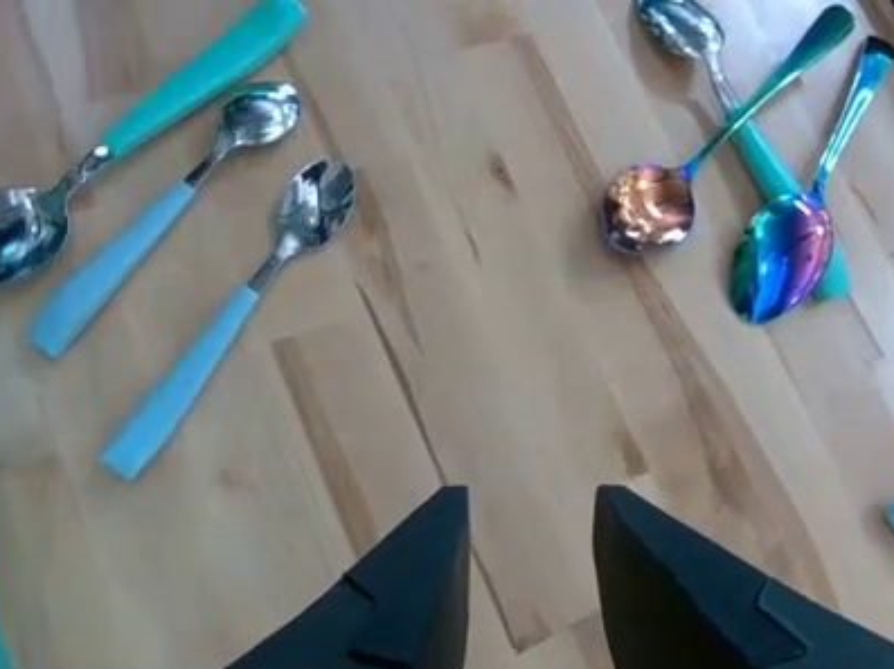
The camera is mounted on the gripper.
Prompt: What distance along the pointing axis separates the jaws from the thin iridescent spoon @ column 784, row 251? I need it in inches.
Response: 10.2 in.

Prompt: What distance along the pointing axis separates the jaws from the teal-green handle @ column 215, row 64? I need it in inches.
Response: 9.9 in.

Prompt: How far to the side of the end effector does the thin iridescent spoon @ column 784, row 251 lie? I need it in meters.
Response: 0.134 m to the right.

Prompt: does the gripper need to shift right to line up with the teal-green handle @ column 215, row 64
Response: No.

